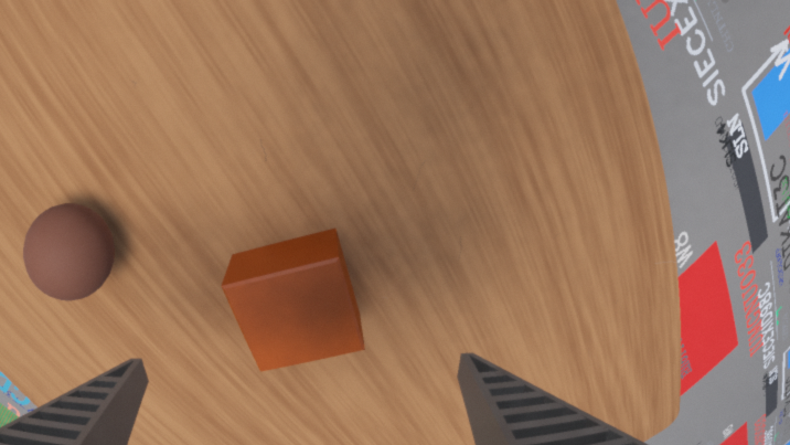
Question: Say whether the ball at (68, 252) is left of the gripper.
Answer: Yes.

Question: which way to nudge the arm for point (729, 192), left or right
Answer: Right.

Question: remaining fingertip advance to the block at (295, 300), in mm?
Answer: 55 mm.

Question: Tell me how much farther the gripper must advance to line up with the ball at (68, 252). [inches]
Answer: 1.8 in.

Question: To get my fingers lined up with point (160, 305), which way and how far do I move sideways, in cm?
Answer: 7.1 cm to the left.

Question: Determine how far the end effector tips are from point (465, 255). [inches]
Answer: 4.3 in.

